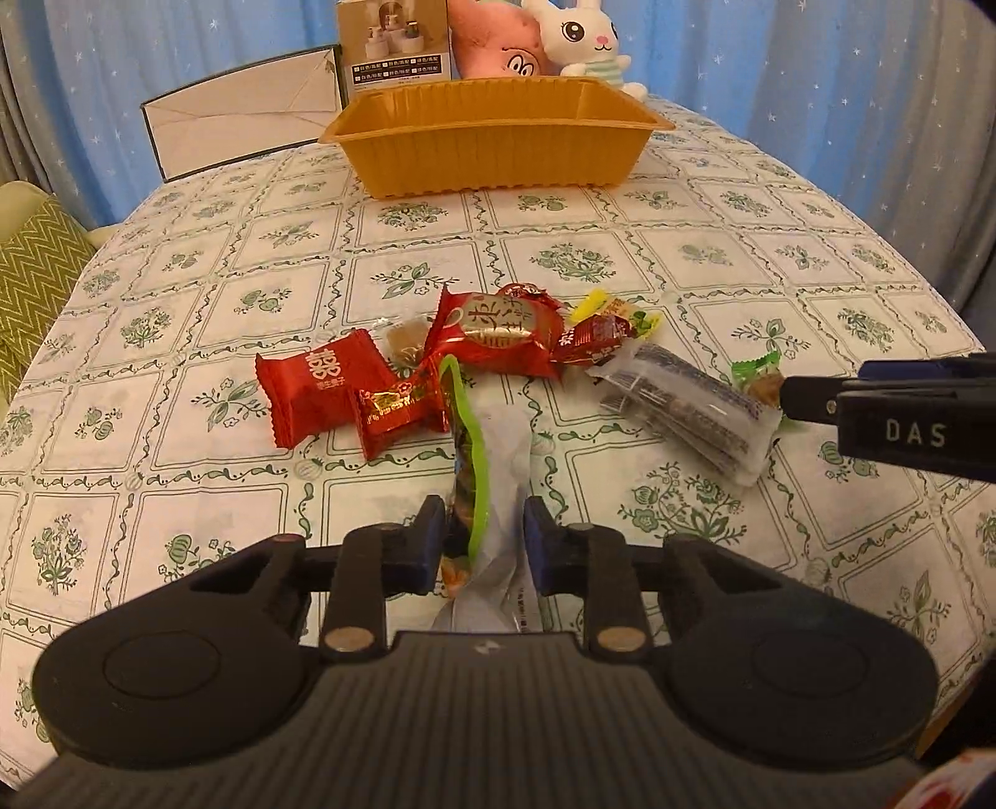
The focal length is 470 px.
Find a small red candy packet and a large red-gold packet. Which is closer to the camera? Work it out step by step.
Small red candy packet: at (305, 386), depth ≈ 18.6 cm
Large red-gold packet: at (492, 332), depth ≈ 20.6 cm
Depths: 18.6 < 20.6
Closer: small red candy packet
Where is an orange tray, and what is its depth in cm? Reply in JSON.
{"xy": [541, 130], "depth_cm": 30.3}
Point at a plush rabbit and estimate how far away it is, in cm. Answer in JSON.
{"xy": [579, 37], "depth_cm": 44.1}
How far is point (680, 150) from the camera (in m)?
0.438
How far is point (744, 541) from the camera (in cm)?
16.0
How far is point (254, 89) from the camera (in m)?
0.428
